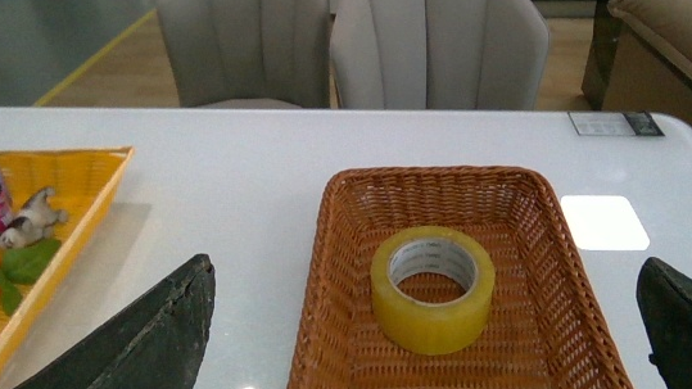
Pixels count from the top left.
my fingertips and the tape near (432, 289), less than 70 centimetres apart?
yes
